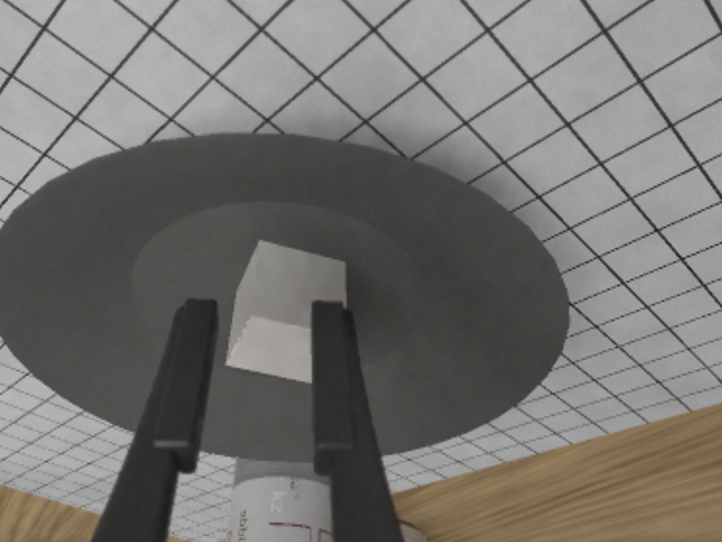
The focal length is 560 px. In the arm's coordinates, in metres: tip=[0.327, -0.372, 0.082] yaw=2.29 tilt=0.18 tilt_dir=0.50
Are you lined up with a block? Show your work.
Block: pixel (281, 310)
Going straight down, the gripper lands at: (277, 184)
Offset right in the image ≈ 0.002 m
Offset up in the image ≈ -0.030 m
Image right, in the arm's axes = (cos(yaw), sin(yaw)) = (cos(2.29), sin(2.29)) = (-0.659, 0.752)
Image up, in the arm's axes = (-sin(yaw), cos(yaw)) = (-0.752, -0.659)
Move = offset right × image right + offset up × image up = 0.002 × (-0.659, 0.752) + (-0.030) × (-0.752, -0.659) = (0.021, 0.021) m
Goal = tip + move = (0.327, -0.372) + (0.021, 0.021) = (0.348, -0.351) m
Distance to move = √(0.021² + 0.021²) = 0.030 m
Lined up (within 0.02 m)? 0.030 ≥ 0.02, so no
